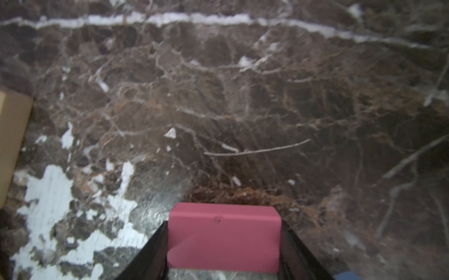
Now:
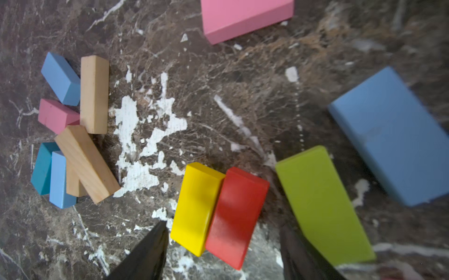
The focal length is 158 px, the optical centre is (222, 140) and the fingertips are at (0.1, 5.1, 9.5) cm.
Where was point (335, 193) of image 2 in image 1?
out of view
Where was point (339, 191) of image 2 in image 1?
out of view
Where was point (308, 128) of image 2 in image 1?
out of view
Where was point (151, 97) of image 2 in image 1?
[100, 187]
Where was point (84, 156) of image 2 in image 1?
out of view
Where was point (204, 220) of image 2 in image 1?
out of view
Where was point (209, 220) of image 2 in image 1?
out of view
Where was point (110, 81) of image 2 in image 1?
[29, 130]
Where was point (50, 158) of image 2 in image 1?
out of view
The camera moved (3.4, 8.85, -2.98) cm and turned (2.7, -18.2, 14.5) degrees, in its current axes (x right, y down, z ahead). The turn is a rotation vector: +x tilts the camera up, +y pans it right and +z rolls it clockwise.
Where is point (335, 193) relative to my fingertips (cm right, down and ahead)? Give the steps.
Same point in image 1: out of view, so can't triangulate
Estimated depth ≈ 8.8 cm
Right of the camera = (x - centre x) * depth / focal length = (335 - 222) * 8.8 / 158 = 6.3 cm
Down from the camera = (y - centre y) * depth / focal length = (193 - 140) * 8.8 / 158 = 3.0 cm
From the fingertips = (right, down, depth) - fingertips = (6.3, 3.0, 8.8) - (0.1, 5.1, 9.5) = (6.2, -2.1, -0.7) cm
Is that point where the fingertips would close? no
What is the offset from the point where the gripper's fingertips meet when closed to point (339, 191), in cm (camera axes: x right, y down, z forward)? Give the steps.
Same point in image 1: out of view, so can't triangulate
Estimated depth ≈ 8.7 cm
Right of the camera ≈ 6.4 cm
Down from the camera ≈ 2.6 cm
From the fingertips = (right, down, depth) - fingertips = (6.4, 2.6, 8.7) - (0.1, 5.1, 9.5) = (6.3, -2.5, -0.8) cm
Is that point where the fingertips would close? no
